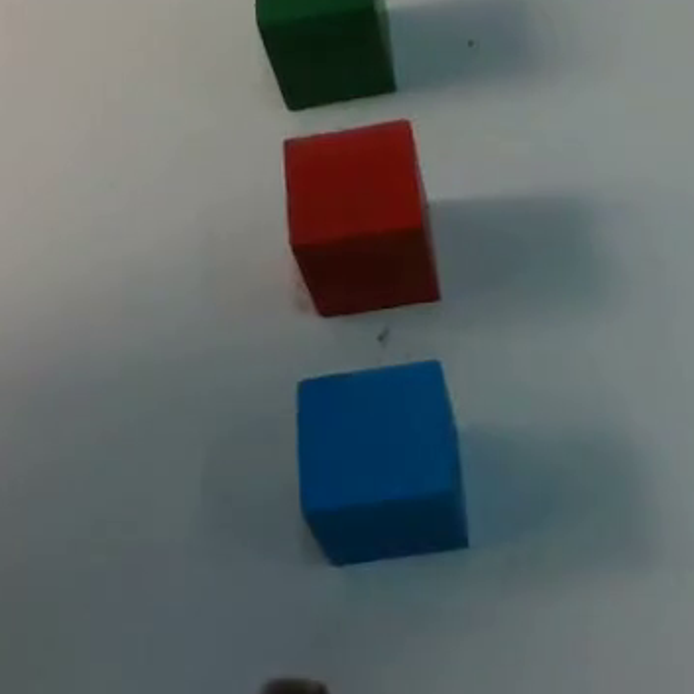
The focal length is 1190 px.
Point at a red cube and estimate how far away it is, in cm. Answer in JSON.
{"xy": [358, 221], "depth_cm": 41.9}
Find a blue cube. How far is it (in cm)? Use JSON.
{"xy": [380, 457], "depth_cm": 37.5}
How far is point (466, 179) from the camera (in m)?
0.480
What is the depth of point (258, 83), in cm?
52.0
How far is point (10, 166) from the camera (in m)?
0.523
